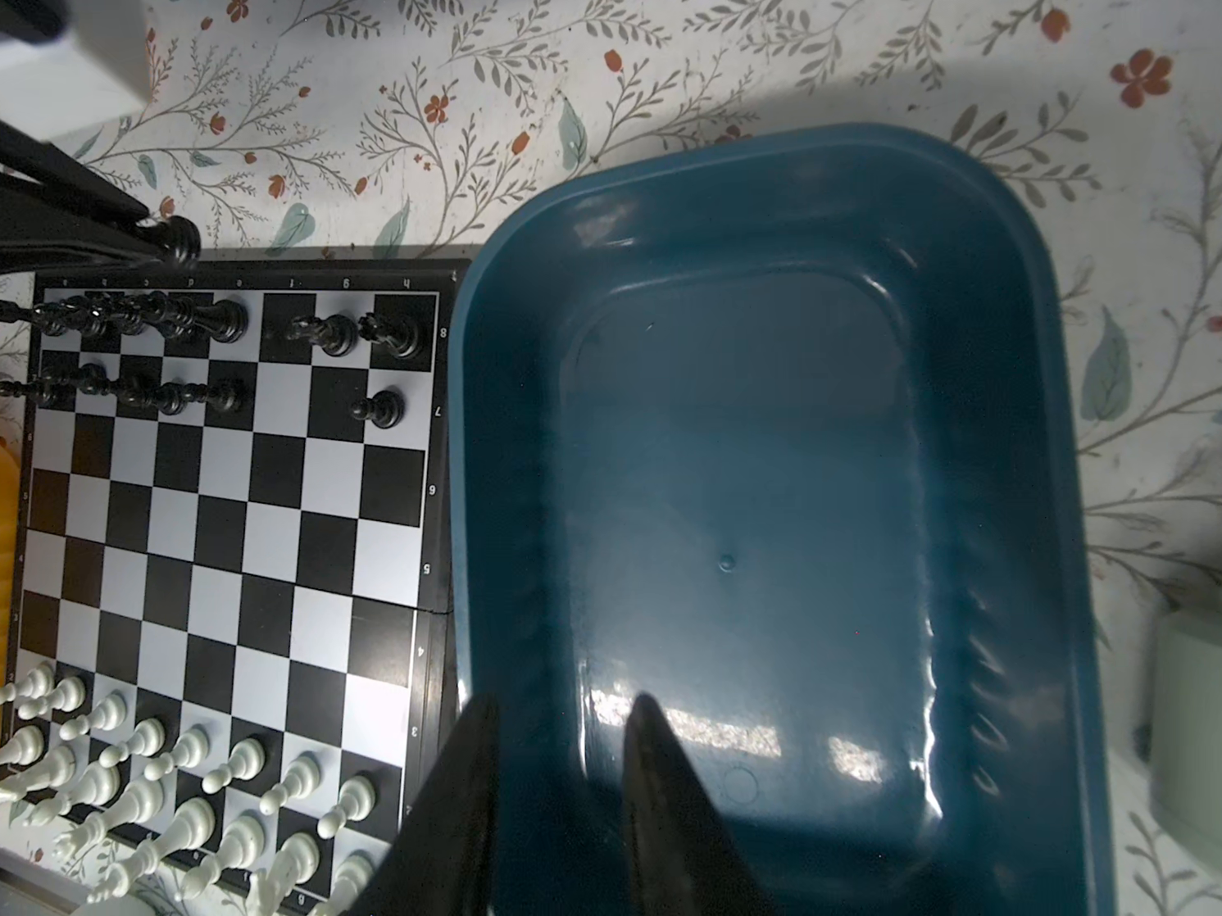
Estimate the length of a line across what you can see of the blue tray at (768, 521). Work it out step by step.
Actual size ≈ 16.4 cm
Edge pixels: (454, 564), (1079, 512)
Size in pixels = √((1079 − 454)² + (564 − 512)²) = 627 px
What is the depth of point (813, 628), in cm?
20.2
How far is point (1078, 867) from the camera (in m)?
0.129
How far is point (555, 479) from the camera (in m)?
0.229
